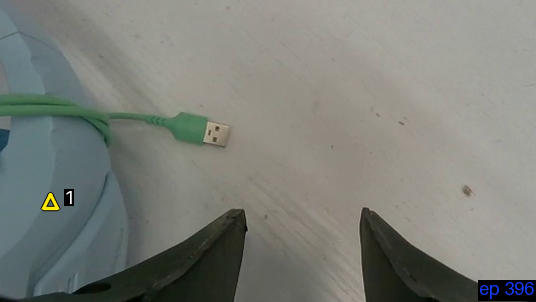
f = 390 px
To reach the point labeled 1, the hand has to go left.
